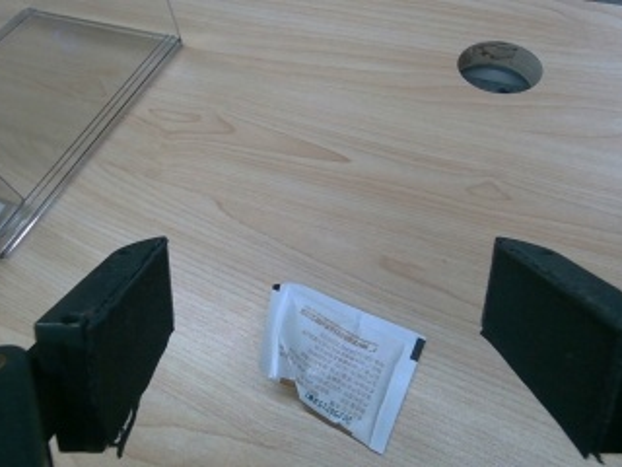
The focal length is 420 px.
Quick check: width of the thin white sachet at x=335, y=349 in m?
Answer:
0.061 m.
